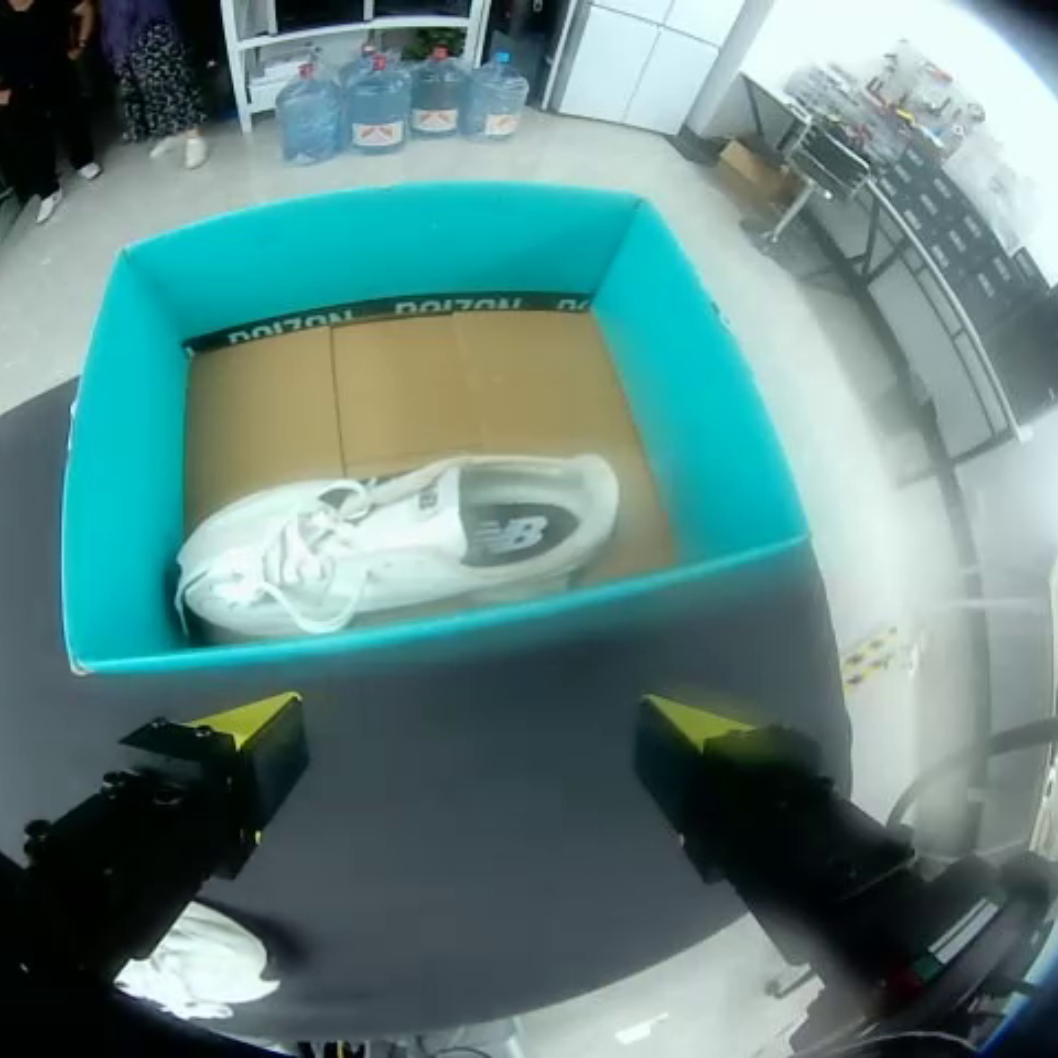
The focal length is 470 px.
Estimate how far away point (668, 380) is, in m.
0.33
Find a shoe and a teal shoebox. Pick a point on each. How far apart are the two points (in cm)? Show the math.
Shoe: pixel (307, 556), depth ~ 25.2 cm
Teal shoebox: pixel (419, 247), depth ~ 30.9 cm
Difference in the image plane ~ 23.9 cm
Depth difference = 30.9 - 25.2 = 5.7 cm
Total distance = sqrt(difference in the image plane**2 + depth difference**2) = sqrt(23.9**2 + 5.7**2) = 24.6 cm
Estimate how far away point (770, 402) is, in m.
1.42
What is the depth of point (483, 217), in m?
0.29
